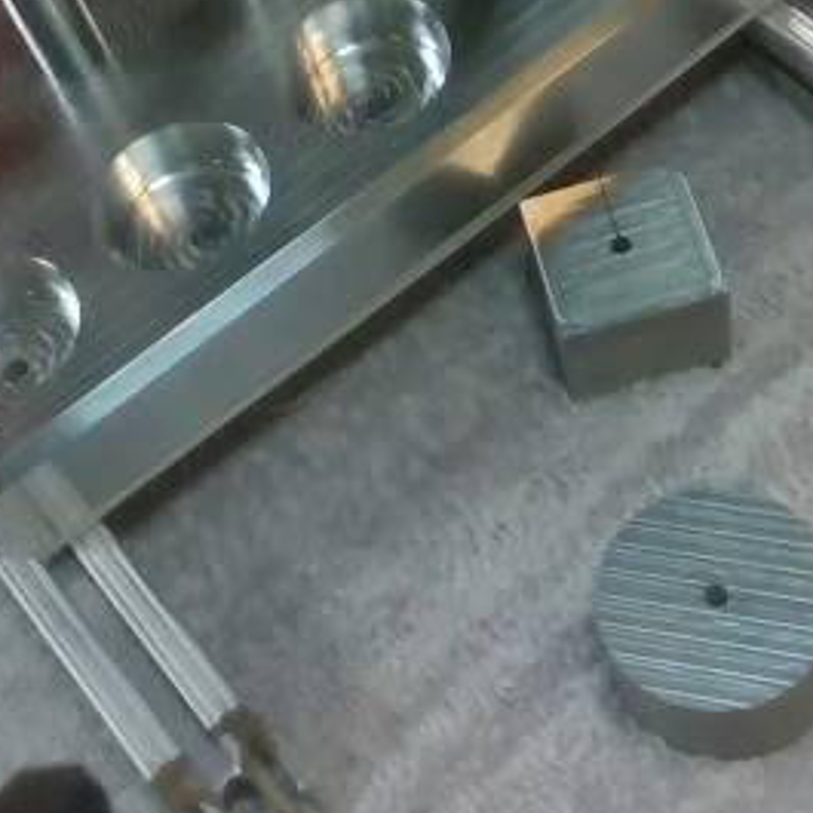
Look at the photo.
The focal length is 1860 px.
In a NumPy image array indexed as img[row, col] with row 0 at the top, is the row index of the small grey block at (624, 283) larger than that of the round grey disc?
no
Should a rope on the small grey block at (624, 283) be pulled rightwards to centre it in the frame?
no
